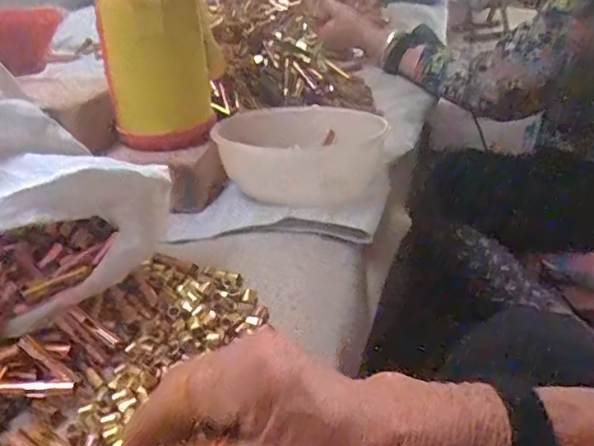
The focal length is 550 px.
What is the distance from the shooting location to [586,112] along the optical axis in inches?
28.71

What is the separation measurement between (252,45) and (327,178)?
10.39 inches

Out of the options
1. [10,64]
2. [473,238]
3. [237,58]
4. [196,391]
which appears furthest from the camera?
[473,238]

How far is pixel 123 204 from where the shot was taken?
382 millimetres

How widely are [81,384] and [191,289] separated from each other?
3.74 inches

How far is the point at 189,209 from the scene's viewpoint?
19.18 inches

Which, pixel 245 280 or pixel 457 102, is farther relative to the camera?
pixel 457 102

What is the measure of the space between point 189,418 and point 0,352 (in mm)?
178

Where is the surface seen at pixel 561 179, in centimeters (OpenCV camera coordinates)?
(41.5, -6.8, 86.1)

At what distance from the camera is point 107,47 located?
46.3 cm

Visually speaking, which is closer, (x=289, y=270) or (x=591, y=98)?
(x=289, y=270)

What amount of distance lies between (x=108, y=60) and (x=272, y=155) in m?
0.171

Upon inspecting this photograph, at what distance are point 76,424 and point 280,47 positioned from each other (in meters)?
0.508

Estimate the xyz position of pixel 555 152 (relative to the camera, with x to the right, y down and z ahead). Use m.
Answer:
(0.383, -0.104, 0.814)

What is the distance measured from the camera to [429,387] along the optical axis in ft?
0.885

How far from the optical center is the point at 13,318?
357 mm

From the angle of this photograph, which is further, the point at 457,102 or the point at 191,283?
the point at 457,102

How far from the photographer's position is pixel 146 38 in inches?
17.82

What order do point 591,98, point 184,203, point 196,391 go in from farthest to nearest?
point 591,98 > point 184,203 > point 196,391

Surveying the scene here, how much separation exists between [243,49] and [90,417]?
444 millimetres

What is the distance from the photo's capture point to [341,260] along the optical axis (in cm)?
42.7

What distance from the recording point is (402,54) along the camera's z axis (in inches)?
27.81

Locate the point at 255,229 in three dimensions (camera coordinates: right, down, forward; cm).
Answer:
(-3.4, 0.5, 45.1)
